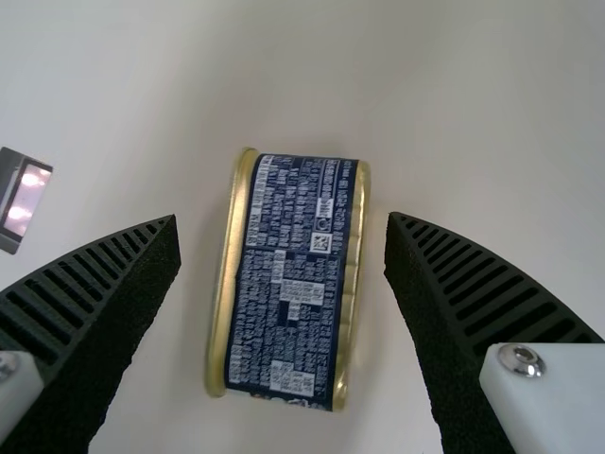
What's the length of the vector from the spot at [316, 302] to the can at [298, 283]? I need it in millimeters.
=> Somewhere around 10 millimeters.
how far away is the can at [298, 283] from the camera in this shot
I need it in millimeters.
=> Looks like 139 millimeters.
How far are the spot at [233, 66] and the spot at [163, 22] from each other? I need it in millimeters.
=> I get 64 millimeters.
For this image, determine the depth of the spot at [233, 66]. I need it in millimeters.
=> It's roughly 223 millimeters from the lens.
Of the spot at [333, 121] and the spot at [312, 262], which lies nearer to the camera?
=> The spot at [312, 262], I think.
